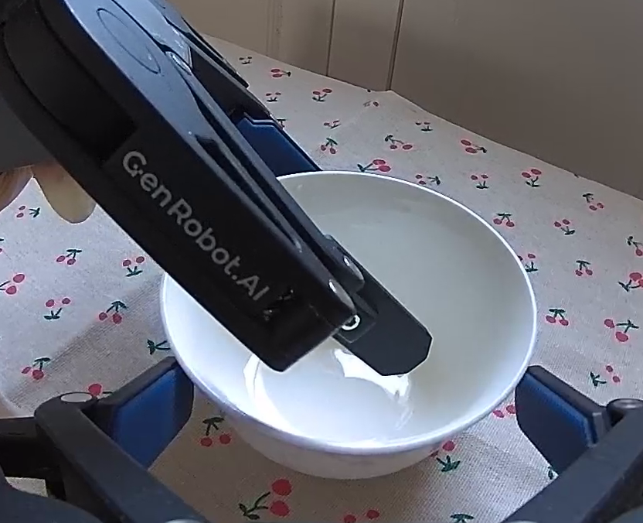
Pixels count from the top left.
How much further away from here is the spot at pixel [372, 487] than the spot at pixel [150, 496] (millimeters)?
105
nearer the camera? the white bowl at [437, 262] or the spot at pixel [600, 49]
white bowl at [437, 262]
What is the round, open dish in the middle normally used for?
Holding or serving food
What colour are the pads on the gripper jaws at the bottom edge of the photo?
Dark blue
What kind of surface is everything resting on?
It is resting on a pale cloth printed with small red cherries and green leaves.
Depth reading at the spot at pixel [588, 254] (millimeters)?
264
